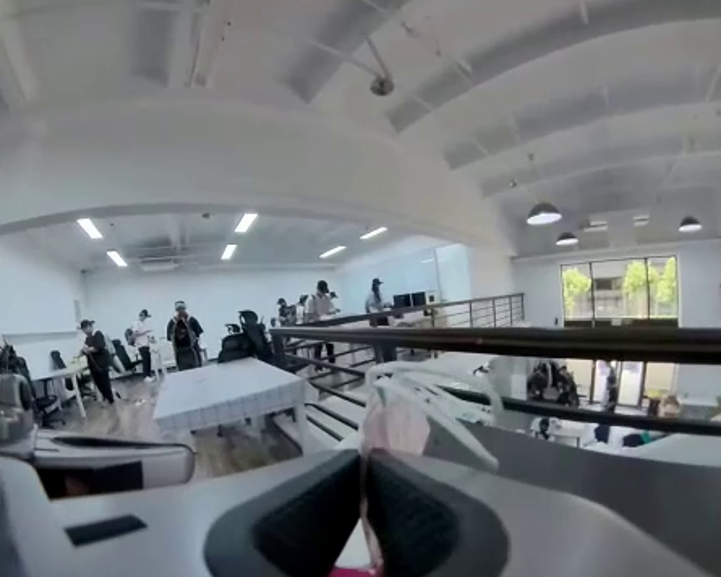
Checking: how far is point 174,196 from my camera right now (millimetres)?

1663 mm

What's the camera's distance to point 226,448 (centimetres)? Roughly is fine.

172 cm

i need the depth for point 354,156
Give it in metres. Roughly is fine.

2.90 m

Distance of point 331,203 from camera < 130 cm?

Nope

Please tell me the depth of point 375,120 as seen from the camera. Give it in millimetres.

3143 mm

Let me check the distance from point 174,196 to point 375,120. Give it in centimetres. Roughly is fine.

273 cm

